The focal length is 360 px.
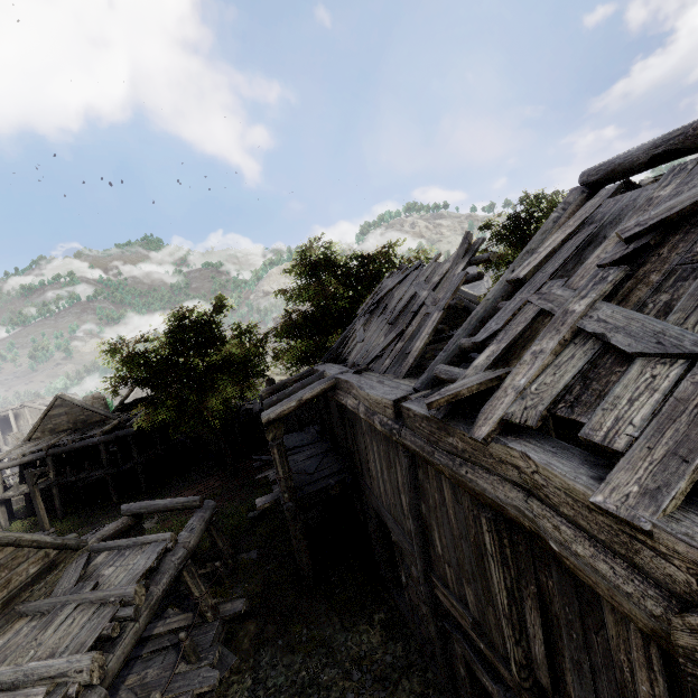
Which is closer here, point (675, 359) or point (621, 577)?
point (621, 577)

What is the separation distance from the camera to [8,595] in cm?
736

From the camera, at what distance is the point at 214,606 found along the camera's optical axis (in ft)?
33.0

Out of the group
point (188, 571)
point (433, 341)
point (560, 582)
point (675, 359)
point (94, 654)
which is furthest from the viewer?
point (433, 341)

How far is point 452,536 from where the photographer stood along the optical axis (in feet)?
16.5

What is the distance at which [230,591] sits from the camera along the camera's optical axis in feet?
36.9

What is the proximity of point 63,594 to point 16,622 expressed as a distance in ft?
2.57

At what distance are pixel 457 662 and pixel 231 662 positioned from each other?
19.9 feet

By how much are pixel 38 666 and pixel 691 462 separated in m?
9.03

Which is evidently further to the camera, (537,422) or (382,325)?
(382,325)

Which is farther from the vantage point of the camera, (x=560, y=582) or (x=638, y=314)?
(x=638, y=314)

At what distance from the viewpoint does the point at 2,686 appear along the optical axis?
5536mm

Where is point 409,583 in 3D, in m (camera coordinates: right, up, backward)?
(1.30, -5.00, -7.59)

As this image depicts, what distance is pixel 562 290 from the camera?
179 inches

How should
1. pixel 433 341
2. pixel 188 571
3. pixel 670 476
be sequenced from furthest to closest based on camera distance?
1. pixel 433 341
2. pixel 188 571
3. pixel 670 476

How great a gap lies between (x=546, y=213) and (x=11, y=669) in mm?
34981

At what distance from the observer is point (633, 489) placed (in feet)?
7.57

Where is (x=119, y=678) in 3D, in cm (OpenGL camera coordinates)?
(-564, -811, -880)

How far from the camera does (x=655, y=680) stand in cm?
229

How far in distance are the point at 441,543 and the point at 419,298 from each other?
6.72 metres

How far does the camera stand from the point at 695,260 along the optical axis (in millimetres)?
3405

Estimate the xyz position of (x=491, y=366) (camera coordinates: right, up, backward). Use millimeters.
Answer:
(1797, -230, -4503)

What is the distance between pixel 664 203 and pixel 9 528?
39.6m
